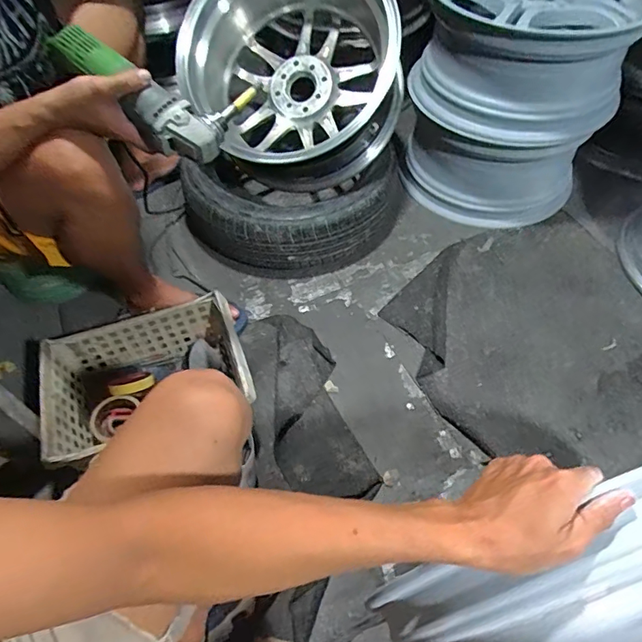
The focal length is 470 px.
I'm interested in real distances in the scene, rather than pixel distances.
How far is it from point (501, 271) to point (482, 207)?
0.219 meters

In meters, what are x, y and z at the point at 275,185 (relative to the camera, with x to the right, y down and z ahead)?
(-0.119, -0.354, 1.220)

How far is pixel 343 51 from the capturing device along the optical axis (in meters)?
1.221

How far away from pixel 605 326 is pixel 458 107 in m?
0.584

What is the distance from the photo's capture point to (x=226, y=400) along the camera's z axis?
0.426 metres

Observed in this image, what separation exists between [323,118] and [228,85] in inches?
10.25

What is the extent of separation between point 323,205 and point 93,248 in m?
0.469

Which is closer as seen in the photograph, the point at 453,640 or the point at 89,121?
the point at 453,640

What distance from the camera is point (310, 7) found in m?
1.100

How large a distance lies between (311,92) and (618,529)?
1.079m

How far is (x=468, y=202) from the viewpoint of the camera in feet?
3.912

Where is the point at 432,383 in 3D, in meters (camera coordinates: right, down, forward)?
(0.216, 0.120, 0.898)

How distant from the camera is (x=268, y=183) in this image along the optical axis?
4.028 feet

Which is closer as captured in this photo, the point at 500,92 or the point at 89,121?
the point at 89,121

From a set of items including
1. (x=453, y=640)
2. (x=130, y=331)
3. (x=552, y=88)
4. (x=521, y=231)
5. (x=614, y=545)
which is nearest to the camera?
(x=614, y=545)

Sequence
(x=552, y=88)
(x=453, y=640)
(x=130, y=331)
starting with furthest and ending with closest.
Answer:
(x=552, y=88)
(x=130, y=331)
(x=453, y=640)

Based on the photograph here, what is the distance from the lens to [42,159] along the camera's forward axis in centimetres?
60.5

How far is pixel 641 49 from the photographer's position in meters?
1.049

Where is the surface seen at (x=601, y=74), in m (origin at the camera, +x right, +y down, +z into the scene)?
(0.560, -0.492, 0.928)

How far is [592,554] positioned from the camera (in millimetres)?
351

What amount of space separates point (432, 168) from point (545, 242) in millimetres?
327

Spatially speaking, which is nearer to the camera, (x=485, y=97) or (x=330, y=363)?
(x=330, y=363)

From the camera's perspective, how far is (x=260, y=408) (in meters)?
0.875
